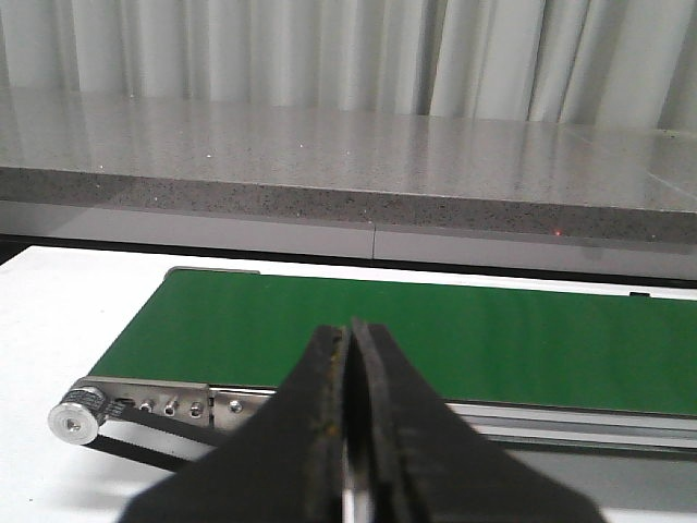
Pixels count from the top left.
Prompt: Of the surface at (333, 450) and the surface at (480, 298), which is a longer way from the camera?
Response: The surface at (480, 298).

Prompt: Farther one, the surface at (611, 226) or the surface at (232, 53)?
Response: The surface at (232, 53).

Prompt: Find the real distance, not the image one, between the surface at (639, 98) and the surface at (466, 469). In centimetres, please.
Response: ~118.3 centimeters.

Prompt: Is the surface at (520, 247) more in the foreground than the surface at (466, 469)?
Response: No.

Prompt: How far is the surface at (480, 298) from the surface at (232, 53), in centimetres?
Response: ~82.0 centimeters.

